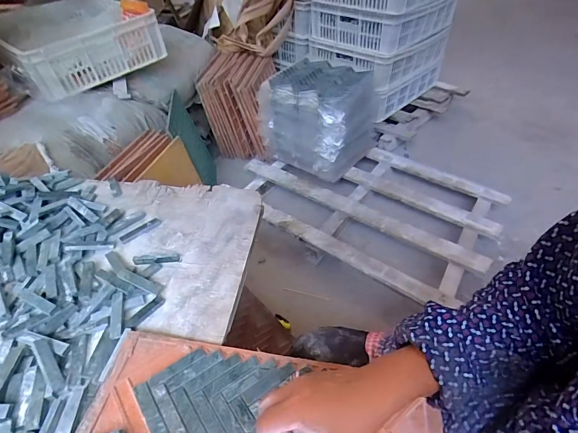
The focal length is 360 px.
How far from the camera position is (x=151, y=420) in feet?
1.172

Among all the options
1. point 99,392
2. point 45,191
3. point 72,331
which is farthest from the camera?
point 45,191

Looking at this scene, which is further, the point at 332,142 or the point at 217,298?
the point at 332,142

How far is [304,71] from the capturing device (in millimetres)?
1290

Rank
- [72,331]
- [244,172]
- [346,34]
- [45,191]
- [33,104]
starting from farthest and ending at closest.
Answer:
[346,34], [244,172], [33,104], [45,191], [72,331]

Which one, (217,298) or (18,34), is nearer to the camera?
(217,298)

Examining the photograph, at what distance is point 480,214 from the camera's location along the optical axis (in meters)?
1.109

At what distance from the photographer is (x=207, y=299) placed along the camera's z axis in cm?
46.7

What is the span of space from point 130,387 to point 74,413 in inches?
2.12

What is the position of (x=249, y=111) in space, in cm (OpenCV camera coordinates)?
(-14.9, -40.6, 138.6)

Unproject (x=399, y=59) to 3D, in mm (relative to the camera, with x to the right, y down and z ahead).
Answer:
(461, -654, 1472)

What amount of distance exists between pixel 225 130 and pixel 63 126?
60.2 centimetres

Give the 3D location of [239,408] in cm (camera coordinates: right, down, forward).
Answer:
(-5.0, 19.6, 36.9)

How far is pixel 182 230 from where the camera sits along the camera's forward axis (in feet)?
1.822

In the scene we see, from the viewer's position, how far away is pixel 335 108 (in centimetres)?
111.7

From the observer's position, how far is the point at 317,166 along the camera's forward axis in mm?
1279

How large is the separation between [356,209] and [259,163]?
1.379 feet

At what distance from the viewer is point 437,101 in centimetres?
177.0

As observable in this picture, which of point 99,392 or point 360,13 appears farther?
point 360,13

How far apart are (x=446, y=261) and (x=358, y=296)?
0.278m

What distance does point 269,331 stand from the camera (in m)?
0.765

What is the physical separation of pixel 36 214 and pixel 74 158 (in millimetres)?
389

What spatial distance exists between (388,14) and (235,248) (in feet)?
3.729
